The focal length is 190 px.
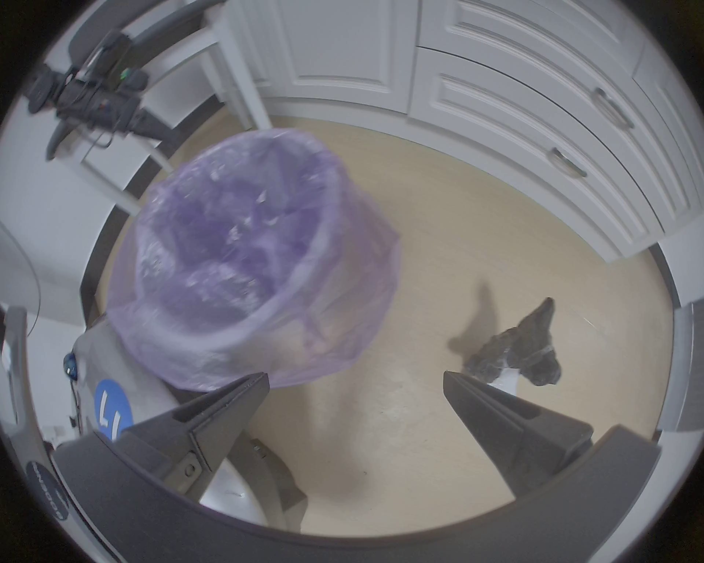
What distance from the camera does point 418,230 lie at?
38.2 cm

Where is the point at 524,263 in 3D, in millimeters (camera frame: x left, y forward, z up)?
(-398, 345, 43)

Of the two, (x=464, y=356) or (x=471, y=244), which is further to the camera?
(x=471, y=244)

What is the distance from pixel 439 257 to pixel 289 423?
434mm

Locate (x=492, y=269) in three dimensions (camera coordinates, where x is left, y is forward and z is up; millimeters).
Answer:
(-298, 346, 25)

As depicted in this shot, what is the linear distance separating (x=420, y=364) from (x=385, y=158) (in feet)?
1.61

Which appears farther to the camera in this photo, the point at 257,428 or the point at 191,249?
the point at 257,428

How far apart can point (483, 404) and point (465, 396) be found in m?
0.01

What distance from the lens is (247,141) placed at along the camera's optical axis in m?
0.18

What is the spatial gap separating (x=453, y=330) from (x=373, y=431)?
0.760ft

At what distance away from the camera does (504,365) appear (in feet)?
0.67

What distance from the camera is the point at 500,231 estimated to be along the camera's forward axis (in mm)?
370

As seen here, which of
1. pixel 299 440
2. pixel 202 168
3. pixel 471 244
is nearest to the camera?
pixel 202 168

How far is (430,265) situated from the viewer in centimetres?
35.9

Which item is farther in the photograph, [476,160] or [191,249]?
[476,160]

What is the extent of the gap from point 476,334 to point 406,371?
5.96 inches

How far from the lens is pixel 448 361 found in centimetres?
30.6

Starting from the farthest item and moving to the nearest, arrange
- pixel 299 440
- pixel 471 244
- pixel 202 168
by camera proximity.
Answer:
pixel 471 244 → pixel 299 440 → pixel 202 168

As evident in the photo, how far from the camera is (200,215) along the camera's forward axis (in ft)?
0.64

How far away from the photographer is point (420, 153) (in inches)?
17.56

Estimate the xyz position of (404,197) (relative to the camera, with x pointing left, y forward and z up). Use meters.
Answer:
(-0.120, 0.408, 0.194)

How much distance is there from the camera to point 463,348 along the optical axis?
1.016 ft

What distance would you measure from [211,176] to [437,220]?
0.42 metres
